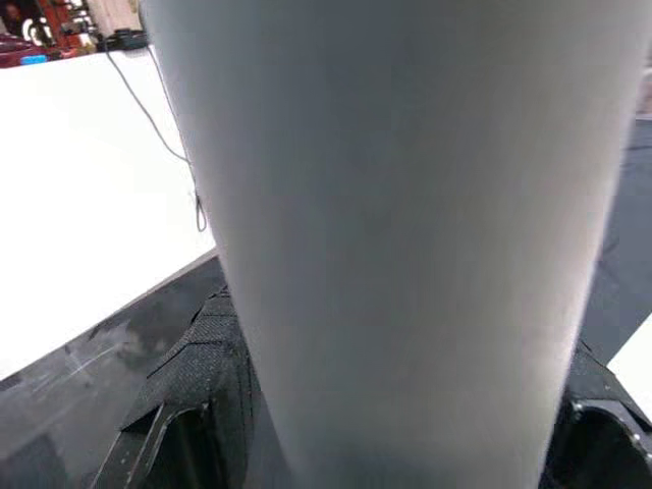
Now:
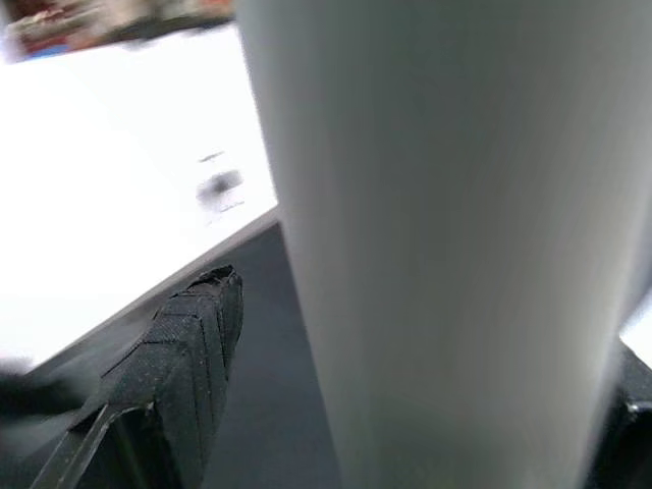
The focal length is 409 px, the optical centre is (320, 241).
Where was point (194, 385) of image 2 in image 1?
on the gripper
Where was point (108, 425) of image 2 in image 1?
on the gripper
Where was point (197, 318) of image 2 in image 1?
on the gripper
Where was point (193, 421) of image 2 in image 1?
on the gripper
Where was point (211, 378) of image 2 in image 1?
on the gripper
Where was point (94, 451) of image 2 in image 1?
on the gripper
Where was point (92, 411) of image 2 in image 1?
on the gripper
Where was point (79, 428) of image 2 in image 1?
on the gripper
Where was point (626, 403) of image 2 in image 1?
on the gripper
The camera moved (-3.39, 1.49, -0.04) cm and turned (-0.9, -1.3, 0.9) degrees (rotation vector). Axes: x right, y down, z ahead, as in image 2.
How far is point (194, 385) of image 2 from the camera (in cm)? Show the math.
Match in image 1: it moves with the camera, so can't triangulate
Depth by eye ≈ 6.9 cm
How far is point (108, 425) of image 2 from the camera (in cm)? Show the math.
Match in image 1: it moves with the camera, so can't triangulate
Depth by eye ≈ 5.7 cm
